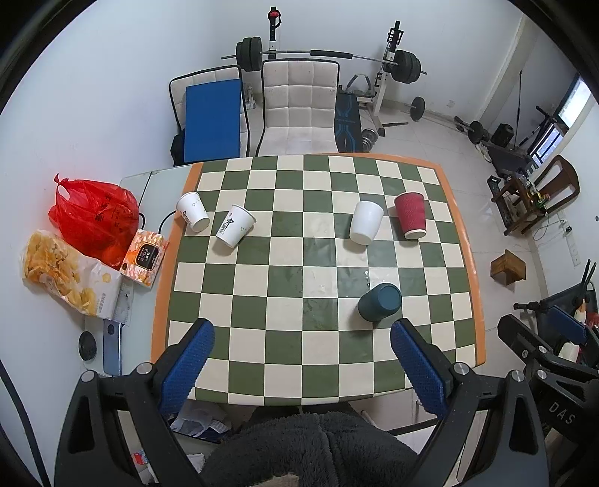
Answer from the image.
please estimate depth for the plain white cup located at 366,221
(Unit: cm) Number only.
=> 52.0
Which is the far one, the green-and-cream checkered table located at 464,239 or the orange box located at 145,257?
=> green-and-cream checkered table
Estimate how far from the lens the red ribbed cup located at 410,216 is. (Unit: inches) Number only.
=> 21.1
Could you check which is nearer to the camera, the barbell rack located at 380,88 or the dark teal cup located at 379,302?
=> dark teal cup
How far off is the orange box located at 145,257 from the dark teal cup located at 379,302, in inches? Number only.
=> 21.5
